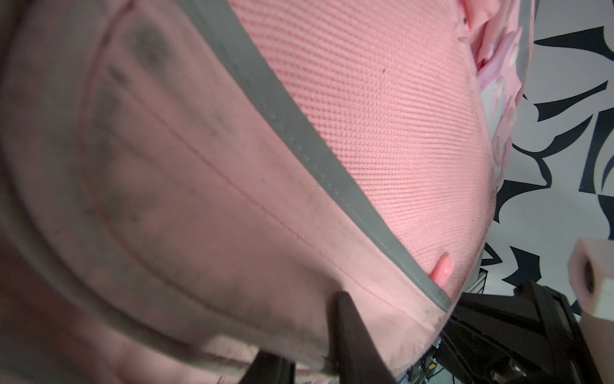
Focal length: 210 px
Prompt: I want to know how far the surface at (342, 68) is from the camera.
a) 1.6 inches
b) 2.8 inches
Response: b)

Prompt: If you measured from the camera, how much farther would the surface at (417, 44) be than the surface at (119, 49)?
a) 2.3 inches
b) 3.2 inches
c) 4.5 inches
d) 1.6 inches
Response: d)

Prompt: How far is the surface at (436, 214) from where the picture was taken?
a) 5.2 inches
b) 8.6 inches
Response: a)

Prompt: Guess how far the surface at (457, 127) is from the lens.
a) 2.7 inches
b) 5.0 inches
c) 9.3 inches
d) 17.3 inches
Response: b)

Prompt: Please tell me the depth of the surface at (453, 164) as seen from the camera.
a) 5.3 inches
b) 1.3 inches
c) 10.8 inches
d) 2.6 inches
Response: a)

